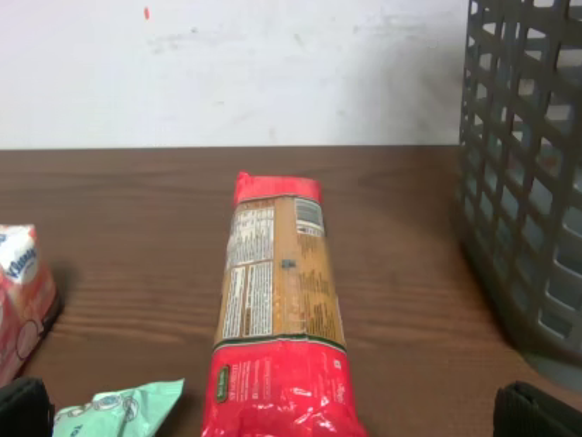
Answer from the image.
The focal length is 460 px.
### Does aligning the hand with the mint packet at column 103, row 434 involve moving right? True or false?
false

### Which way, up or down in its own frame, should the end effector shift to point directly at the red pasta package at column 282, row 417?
The gripper should go down.

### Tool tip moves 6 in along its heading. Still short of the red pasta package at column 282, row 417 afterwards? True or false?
false

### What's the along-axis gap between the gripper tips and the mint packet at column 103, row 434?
About 3.3 in along the axis.

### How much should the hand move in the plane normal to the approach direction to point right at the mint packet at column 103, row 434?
It's 3.1 in to the left and 4.1 in down in the gripper's frame.

